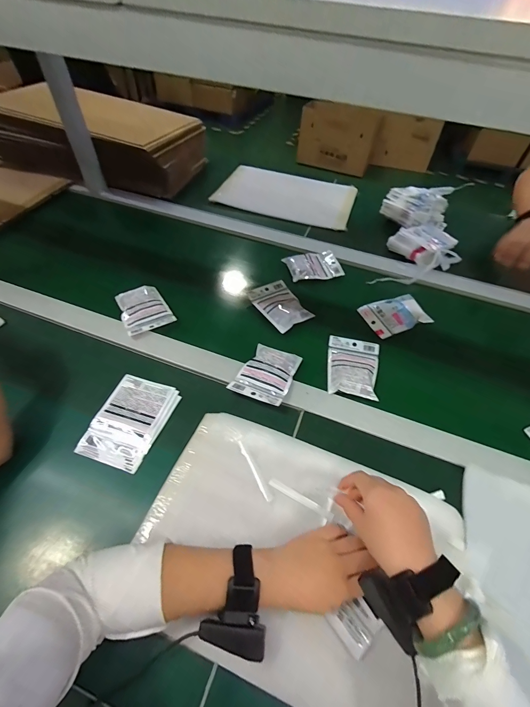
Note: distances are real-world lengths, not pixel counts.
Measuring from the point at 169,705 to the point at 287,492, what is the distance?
243 mm

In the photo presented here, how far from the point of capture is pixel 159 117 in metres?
1.009

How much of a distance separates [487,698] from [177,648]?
295 mm

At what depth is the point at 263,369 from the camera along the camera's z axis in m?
0.564

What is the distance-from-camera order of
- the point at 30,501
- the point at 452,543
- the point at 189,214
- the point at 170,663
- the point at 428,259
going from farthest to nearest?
the point at 189,214
the point at 428,259
the point at 30,501
the point at 452,543
the point at 170,663

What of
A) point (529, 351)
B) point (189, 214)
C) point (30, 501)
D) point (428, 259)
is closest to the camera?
point (30, 501)

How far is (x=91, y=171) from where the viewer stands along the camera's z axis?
2.937ft

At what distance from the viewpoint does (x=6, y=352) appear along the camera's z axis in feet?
1.785

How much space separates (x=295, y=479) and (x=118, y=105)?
3.550ft

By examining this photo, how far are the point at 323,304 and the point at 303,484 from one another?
47.3 centimetres

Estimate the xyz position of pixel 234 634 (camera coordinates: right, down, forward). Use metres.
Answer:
(-0.032, 0.297, 0.333)

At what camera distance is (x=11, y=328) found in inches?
23.25

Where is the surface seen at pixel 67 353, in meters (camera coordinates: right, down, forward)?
(-0.349, 0.000, 0.556)

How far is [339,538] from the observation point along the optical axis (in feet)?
1.262

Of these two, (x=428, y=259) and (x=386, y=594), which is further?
(x=428, y=259)

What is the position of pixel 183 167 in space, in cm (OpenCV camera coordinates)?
(-24.4, -55.5, 93.7)

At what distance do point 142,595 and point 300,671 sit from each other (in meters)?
0.197

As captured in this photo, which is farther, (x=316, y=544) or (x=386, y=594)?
(x=316, y=544)

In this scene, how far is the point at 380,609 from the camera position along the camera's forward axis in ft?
1.058

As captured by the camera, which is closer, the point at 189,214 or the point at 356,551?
the point at 356,551

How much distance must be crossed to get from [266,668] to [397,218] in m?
0.964

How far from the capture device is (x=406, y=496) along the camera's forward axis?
0.354 metres

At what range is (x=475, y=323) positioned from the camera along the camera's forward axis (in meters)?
0.728
